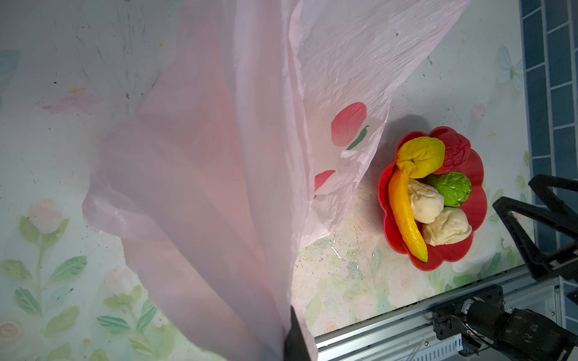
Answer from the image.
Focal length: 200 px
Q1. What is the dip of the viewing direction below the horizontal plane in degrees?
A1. Approximately 75 deg.

